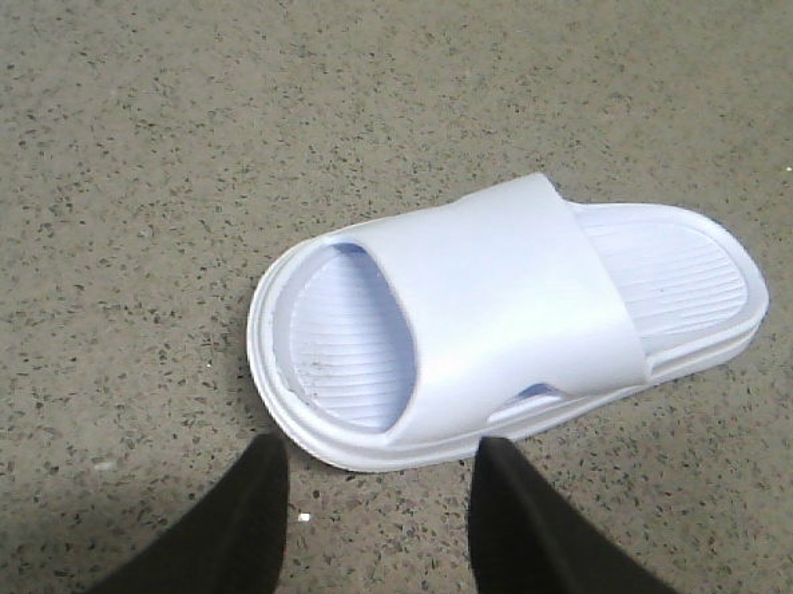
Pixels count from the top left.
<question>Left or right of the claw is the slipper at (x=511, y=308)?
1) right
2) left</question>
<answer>1) right</answer>
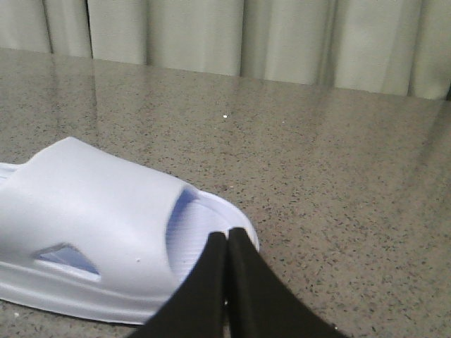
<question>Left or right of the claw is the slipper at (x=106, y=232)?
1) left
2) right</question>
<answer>1) left</answer>
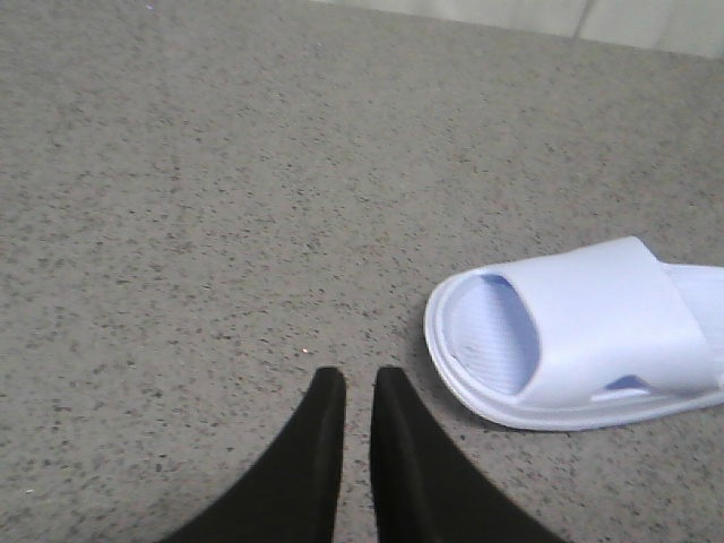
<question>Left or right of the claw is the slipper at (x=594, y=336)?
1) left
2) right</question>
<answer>2) right</answer>
